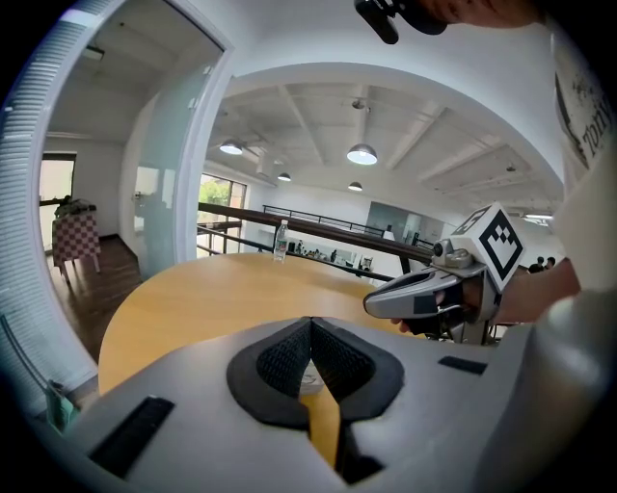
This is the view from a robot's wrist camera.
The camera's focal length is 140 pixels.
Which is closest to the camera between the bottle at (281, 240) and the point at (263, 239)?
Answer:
the bottle at (281, 240)
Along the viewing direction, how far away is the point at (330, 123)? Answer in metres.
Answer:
3.12 m
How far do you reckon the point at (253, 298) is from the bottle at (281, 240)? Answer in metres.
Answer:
0.39 m
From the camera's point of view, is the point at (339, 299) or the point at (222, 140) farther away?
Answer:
the point at (222, 140)
